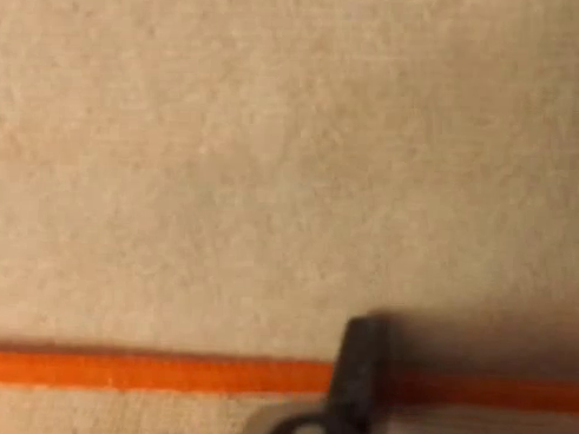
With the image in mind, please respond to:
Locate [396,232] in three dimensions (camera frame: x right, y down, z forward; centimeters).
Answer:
(1.9, 0.3, 15.4)

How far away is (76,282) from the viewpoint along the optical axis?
0.562ft

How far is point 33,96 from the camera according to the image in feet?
0.524

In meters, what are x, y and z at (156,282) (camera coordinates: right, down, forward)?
(-0.024, 0.012, 0.168)

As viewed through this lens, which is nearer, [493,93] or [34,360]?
[493,93]

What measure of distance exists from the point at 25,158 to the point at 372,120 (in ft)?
0.205

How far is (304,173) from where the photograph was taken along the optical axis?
154mm

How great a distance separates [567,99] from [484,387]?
2.21 inches

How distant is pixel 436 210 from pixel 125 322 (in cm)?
6.4

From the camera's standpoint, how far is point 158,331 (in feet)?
0.561

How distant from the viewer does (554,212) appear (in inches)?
5.76

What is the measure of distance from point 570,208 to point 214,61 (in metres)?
0.066

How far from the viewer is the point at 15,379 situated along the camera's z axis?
179 millimetres

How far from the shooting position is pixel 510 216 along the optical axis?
0.487ft

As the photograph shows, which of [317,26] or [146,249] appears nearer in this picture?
[317,26]

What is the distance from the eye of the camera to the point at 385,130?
14.8 cm

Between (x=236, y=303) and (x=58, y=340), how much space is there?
36 mm

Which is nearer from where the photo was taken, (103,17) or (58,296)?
(103,17)

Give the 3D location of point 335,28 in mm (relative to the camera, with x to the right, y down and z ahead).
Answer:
(8, -31, 143)

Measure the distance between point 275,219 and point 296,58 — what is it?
29mm

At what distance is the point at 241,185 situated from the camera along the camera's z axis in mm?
157
